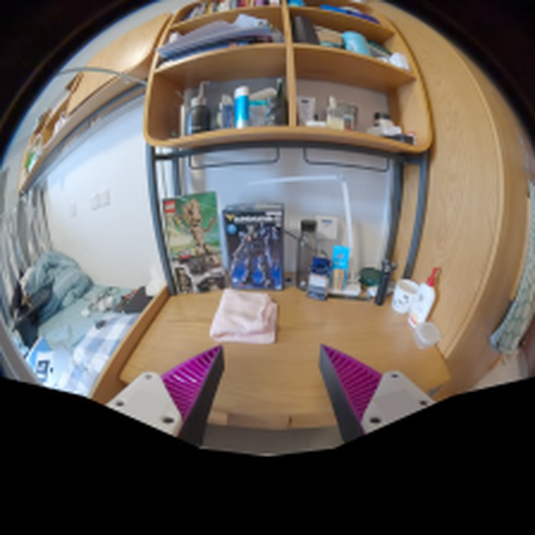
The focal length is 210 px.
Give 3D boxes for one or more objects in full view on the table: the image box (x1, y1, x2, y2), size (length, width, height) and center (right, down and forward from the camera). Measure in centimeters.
- pink folded towel: [210, 289, 277, 344]; [17.6, 17.2, 5.8]; [-6.1, 14.5, 61.5] cm

